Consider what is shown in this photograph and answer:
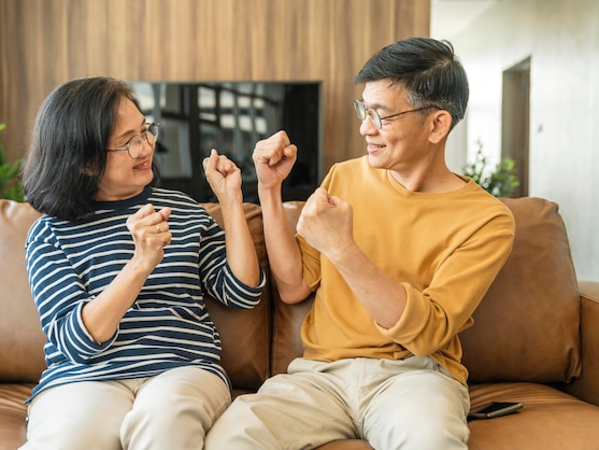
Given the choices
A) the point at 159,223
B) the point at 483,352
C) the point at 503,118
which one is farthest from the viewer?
the point at 503,118

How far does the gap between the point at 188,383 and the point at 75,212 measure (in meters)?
0.47

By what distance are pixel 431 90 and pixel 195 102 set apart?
11.3ft

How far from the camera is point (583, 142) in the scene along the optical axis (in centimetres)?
557

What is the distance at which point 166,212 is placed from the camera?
59.7 inches

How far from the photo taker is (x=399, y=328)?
4.93 feet

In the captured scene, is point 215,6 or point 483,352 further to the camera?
point 215,6

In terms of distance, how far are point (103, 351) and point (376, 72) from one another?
871 millimetres

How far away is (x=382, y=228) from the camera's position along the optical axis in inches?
68.3

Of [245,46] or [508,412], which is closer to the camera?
[508,412]

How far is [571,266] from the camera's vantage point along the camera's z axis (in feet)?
6.36

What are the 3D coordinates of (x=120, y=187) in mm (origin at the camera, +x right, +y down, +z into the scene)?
(-415, -86, 1715)

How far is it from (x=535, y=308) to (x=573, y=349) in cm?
14

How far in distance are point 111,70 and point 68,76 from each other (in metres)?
0.30

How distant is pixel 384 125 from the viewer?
170 centimetres

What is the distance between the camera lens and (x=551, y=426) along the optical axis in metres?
1.56

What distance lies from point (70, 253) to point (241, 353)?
1.59 ft

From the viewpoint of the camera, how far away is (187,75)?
5.12 metres

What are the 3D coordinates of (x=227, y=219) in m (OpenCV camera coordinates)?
(-0.17, -0.01, 1.77)

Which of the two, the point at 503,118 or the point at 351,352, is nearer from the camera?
the point at 351,352

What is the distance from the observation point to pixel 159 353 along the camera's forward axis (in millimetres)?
1617

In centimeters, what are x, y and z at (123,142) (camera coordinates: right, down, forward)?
(-40, -19, 168)

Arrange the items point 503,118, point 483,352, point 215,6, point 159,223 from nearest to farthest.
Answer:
point 159,223 < point 483,352 < point 215,6 < point 503,118
